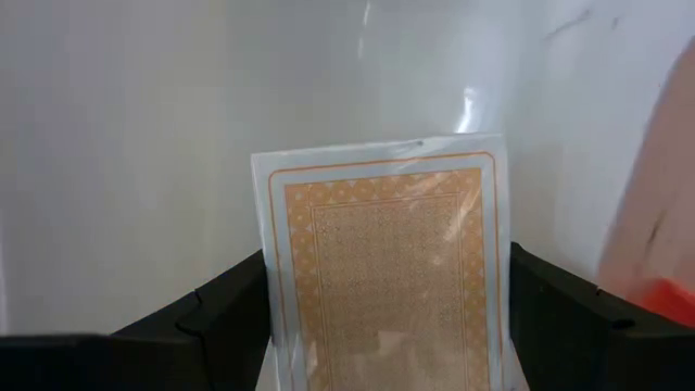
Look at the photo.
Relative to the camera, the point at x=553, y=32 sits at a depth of 0.125m.
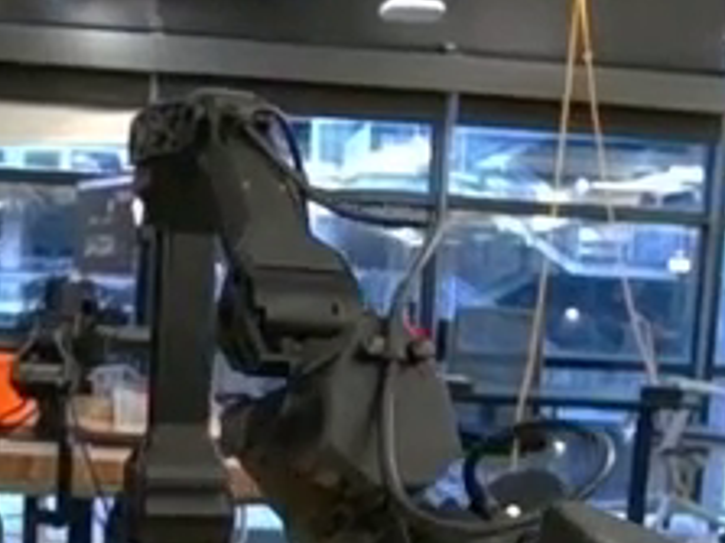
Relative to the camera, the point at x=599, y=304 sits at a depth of 4.533m.
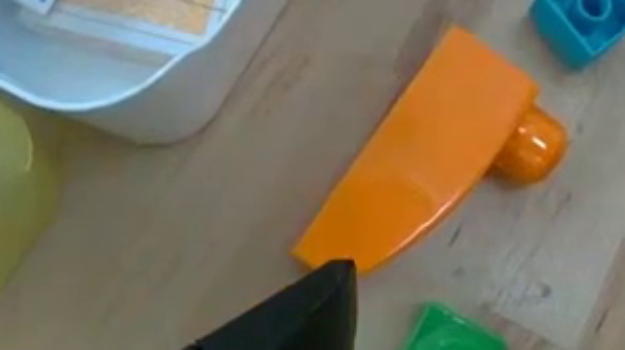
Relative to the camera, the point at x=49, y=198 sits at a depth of 0.245m.
